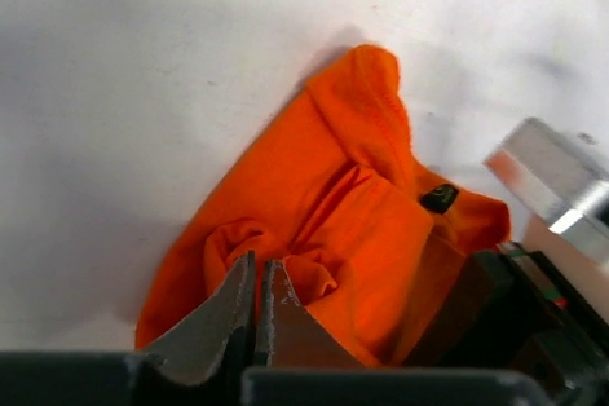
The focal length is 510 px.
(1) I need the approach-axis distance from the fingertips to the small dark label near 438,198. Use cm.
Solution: Estimated 6.9 cm.
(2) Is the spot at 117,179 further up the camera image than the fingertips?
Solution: Yes.
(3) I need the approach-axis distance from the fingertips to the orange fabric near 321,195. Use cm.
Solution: Estimated 5.0 cm.
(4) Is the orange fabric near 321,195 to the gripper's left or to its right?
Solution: The answer is right.
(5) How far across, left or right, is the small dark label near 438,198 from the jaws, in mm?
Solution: 75 mm right to line up with the small dark label near 438,198.
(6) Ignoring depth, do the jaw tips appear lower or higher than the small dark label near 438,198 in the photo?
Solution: The jaw tips are lower in the photo.
